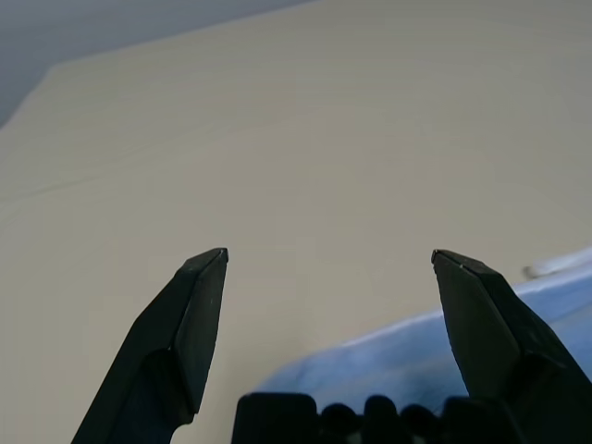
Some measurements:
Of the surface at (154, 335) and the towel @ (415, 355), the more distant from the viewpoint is the towel @ (415, 355).
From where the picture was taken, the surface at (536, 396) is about 7.2 cm away.
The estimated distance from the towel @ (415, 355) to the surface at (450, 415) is 13.9 cm.
